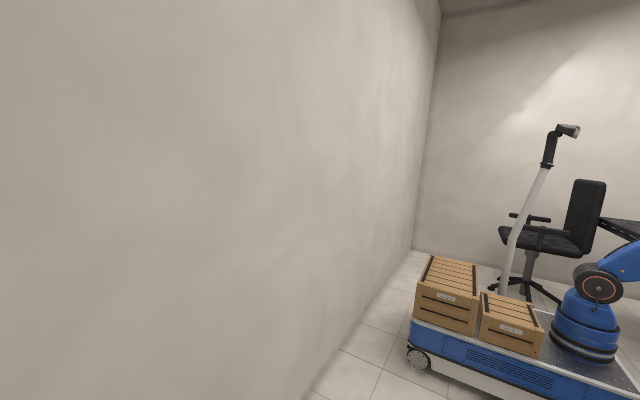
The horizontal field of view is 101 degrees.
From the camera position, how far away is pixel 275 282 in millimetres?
857

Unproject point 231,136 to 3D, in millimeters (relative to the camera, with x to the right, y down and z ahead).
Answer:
(-205, -147, 619)

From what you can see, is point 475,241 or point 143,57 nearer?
point 143,57

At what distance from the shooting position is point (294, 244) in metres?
0.924

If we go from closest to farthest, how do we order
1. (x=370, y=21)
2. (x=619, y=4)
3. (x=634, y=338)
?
(x=370, y=21)
(x=634, y=338)
(x=619, y=4)

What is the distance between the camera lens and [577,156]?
7.820ft

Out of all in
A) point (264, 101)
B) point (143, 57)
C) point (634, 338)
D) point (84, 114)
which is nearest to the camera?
point (84, 114)

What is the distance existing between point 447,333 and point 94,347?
132.9 centimetres

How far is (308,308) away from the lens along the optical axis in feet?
3.563

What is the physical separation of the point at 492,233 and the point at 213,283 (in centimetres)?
295.7

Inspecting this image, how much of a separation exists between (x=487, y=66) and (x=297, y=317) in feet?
9.678

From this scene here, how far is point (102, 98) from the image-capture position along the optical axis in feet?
1.307

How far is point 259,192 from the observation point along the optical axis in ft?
2.394

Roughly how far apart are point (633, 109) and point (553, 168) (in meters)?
0.668

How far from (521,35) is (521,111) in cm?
68.8

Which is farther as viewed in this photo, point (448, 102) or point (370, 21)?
point (448, 102)

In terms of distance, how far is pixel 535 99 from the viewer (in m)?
2.480

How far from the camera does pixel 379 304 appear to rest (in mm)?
1953

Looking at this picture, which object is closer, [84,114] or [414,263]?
[84,114]

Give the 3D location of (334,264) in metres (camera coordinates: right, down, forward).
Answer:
(0.068, 0.303, 1.255)

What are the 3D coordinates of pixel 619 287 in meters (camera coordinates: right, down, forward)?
(1.166, 0.341, 1.040)

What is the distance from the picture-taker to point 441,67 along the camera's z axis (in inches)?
111.16

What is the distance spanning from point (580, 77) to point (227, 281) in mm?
3242
